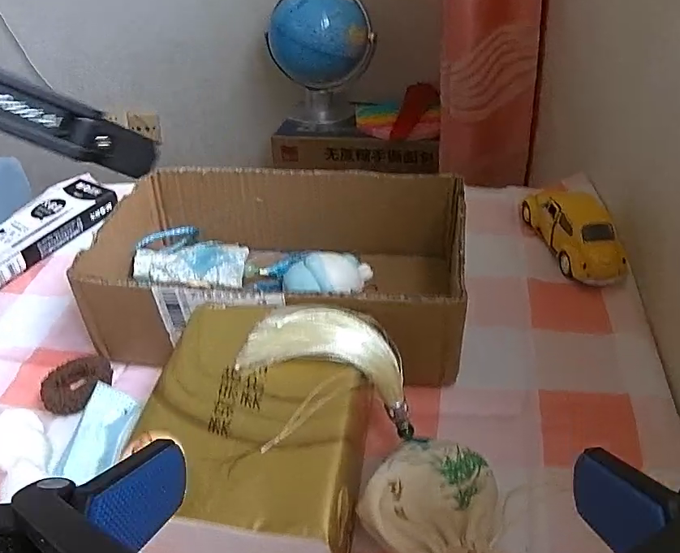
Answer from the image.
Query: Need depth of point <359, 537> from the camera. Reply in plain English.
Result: I'd estimate 258 millimetres.
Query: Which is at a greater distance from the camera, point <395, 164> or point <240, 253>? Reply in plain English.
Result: point <395, 164>
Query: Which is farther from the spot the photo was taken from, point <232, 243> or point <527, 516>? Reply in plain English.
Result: Point <232, 243> is the farther one.
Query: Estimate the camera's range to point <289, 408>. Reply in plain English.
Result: 248 millimetres, roughly.
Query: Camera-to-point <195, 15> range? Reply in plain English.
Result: Roughly 1248 millimetres from the viewpoint.
